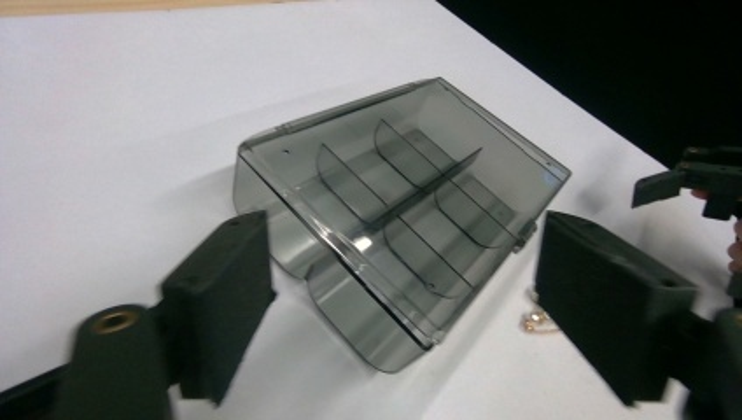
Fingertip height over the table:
3.8 inches
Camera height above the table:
7.0 inches
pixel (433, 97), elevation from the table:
1.3 inches
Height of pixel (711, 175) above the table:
3.1 inches
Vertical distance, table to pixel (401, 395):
0.0 inches
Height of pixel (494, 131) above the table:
1.7 inches
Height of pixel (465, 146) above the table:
0.7 inches
